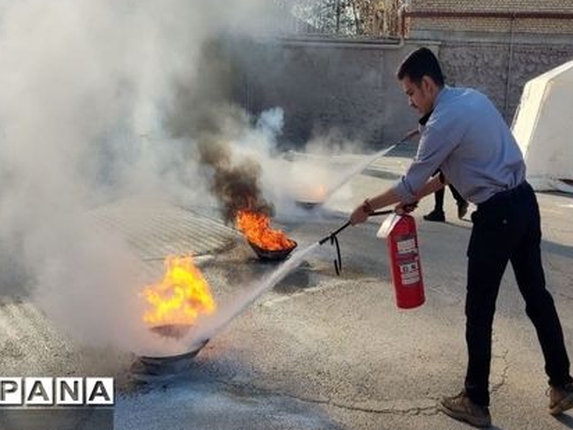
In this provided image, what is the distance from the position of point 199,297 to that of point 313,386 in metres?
1.19

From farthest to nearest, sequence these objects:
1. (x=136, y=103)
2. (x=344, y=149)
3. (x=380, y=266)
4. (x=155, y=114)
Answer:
(x=344, y=149) → (x=155, y=114) → (x=136, y=103) → (x=380, y=266)

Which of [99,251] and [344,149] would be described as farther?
[344,149]

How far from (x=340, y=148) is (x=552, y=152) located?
6.27 meters

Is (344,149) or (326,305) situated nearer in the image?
(326,305)

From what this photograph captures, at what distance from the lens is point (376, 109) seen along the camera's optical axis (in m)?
16.4

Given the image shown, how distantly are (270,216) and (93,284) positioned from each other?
8.69ft

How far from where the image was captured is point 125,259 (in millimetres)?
5671

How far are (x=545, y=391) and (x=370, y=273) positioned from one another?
94.1 inches

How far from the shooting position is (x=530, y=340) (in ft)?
14.1

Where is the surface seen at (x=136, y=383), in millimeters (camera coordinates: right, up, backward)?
(-819, -927, -3604)

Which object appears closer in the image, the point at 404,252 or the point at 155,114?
the point at 404,252

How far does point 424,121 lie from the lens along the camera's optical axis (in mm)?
3273

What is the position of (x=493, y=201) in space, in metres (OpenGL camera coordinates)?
(1.00, 0.07, -3.07)

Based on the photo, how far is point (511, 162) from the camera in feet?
10.1

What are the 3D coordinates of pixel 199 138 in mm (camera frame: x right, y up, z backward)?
(-1327, 1172, -10149)

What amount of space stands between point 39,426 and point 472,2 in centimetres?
1549

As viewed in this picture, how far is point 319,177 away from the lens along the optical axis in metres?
10.8

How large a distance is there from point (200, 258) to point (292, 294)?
1.37 metres

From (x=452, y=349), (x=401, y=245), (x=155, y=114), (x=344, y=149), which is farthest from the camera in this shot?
(x=344, y=149)

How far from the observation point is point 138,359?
3703 mm

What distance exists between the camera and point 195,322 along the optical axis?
4213 millimetres

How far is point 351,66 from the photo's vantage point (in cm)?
1648
